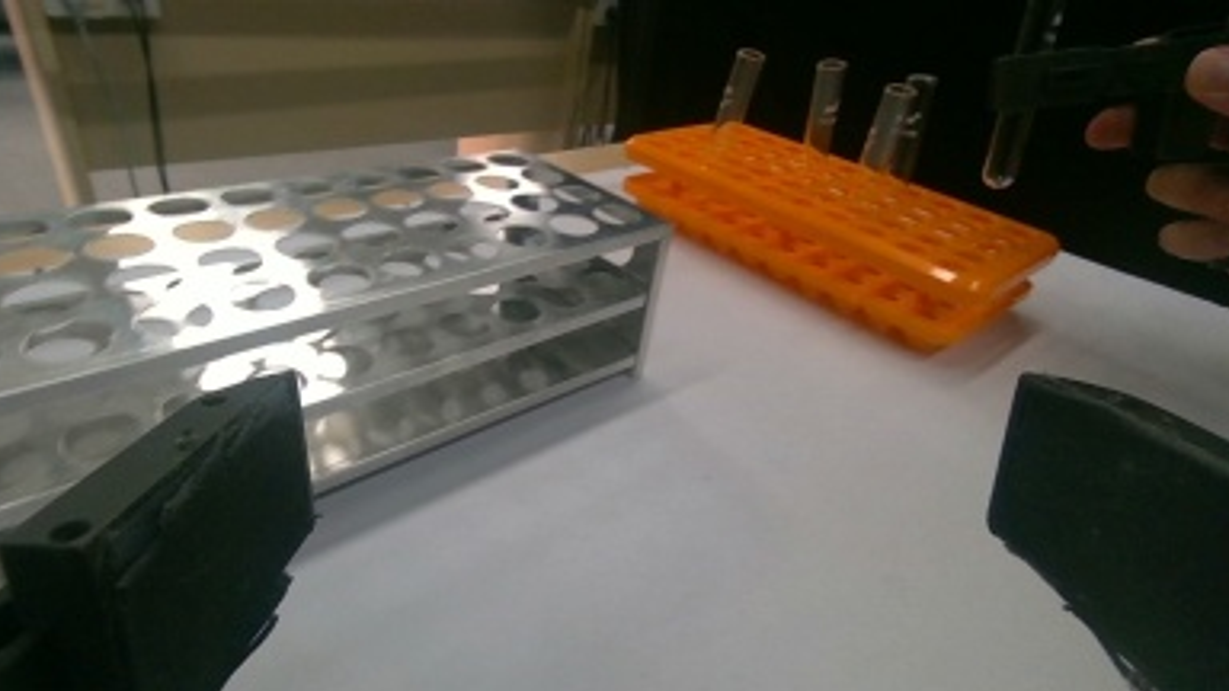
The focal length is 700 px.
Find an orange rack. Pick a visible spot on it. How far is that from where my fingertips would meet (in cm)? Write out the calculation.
Where the fingertips would meet: at (637, 396), depth ≈ 11.2 cm
Orange rack: at (884, 247), depth ≈ 35.6 cm
Forward = object depth - fingertip depth = 35.6 - 11.2 = 24.4 cm
Right of the fingertips ≈ 14.9 cm
Down from the fingertips ≈ -7.2 cm
Total distance = sqrt(forward^2 + right^2 + down^2) = sqrt(24.4^2 + 14.9^2 + (-7.2)^2) = 29.5 cm
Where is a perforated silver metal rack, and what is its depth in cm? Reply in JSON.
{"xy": [443, 283], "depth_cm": 21.6}
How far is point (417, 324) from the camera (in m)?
0.23
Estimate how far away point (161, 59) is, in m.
1.29
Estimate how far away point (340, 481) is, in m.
0.23
